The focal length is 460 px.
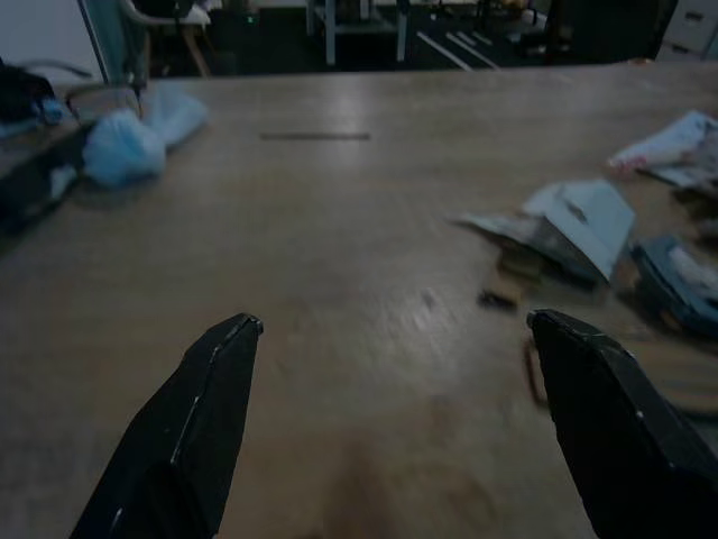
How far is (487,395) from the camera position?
193 millimetres

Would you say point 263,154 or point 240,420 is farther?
point 263,154

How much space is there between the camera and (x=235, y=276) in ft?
0.814

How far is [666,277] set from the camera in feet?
0.769

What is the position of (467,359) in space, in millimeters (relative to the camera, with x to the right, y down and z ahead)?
(45, 41, 208)

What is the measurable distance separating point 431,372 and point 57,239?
0.751 feet

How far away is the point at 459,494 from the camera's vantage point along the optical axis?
160 mm

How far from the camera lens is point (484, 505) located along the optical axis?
15.7 centimetres

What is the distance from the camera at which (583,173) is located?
35.5 cm

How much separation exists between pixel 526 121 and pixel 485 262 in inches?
8.99

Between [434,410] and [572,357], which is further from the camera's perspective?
[434,410]

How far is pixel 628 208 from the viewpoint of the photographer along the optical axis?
0.296 metres

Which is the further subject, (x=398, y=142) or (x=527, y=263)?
(x=398, y=142)

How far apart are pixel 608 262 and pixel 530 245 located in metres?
0.042

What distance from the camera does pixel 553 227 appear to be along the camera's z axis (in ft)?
0.845

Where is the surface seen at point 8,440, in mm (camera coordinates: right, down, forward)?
(-133, 64, 170)

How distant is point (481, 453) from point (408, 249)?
0.419 ft

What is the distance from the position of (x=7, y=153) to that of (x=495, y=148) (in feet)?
1.258

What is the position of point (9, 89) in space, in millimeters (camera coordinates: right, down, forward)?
(-289, -144, 371)

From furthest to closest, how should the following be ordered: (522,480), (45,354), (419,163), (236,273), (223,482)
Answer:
(419,163) → (236,273) → (45,354) → (522,480) → (223,482)

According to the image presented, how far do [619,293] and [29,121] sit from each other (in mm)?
451

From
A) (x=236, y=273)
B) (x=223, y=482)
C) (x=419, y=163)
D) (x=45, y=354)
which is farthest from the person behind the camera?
(x=419, y=163)

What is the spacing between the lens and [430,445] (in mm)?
175
